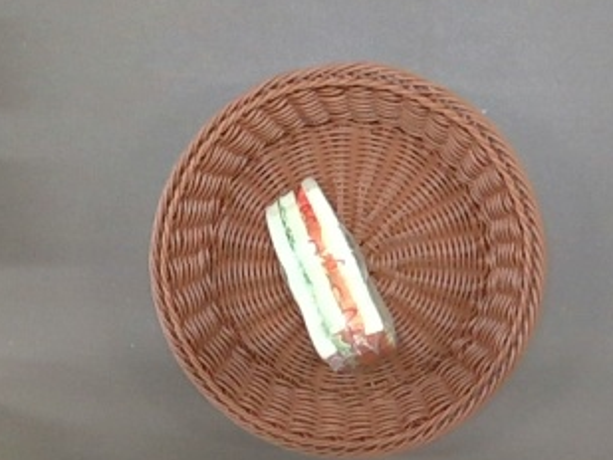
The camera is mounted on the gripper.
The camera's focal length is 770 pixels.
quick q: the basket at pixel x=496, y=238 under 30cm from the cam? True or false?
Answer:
False
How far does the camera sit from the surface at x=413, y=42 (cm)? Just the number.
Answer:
61.7
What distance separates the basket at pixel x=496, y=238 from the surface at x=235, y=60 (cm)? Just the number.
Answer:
25.0
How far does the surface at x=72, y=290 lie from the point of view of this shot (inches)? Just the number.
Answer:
25.7
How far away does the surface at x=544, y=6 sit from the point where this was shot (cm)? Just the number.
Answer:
60.7
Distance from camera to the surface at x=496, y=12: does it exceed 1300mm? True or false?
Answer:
False
